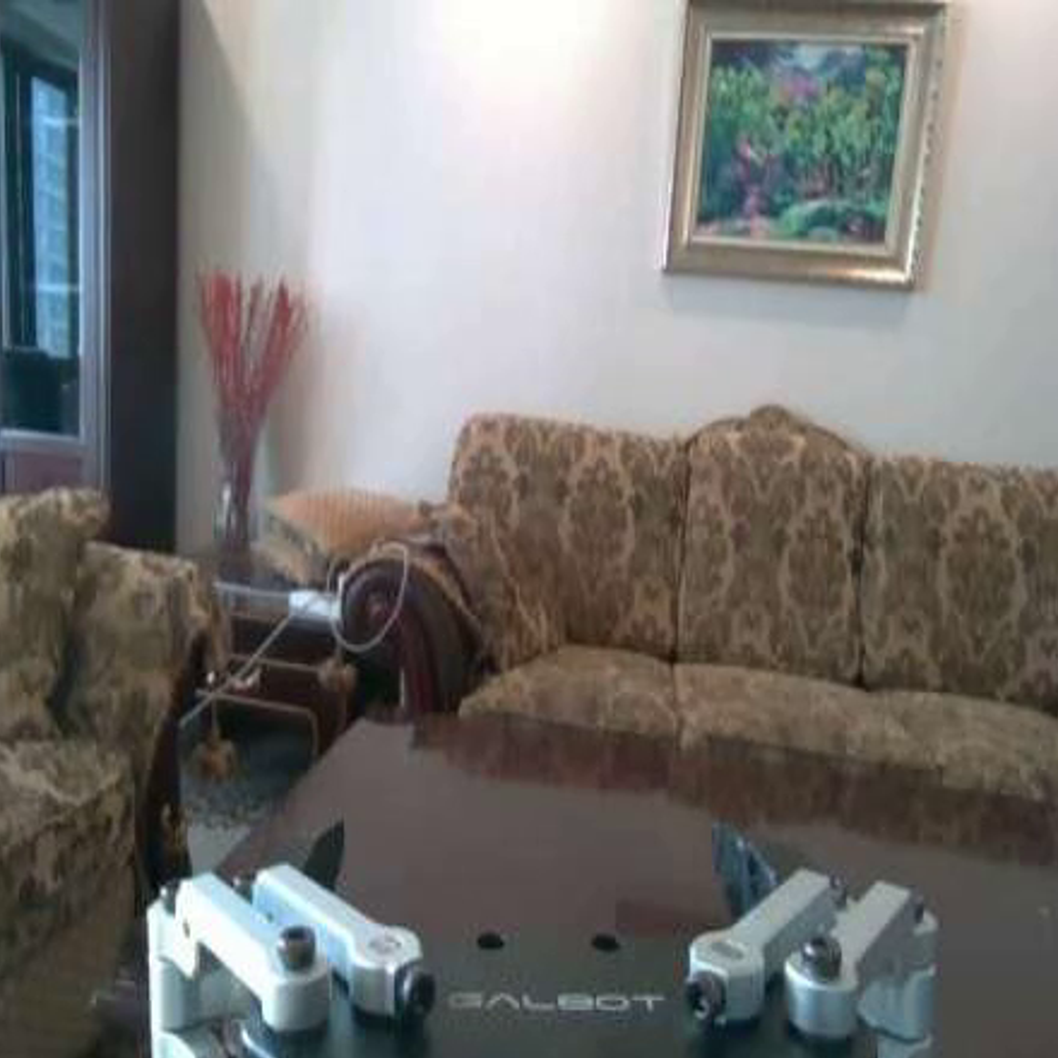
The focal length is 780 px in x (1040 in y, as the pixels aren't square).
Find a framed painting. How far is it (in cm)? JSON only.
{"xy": [809, 97], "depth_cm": 252.2}
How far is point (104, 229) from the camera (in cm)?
256.6
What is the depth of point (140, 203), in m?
2.725
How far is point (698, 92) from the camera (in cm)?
257.4
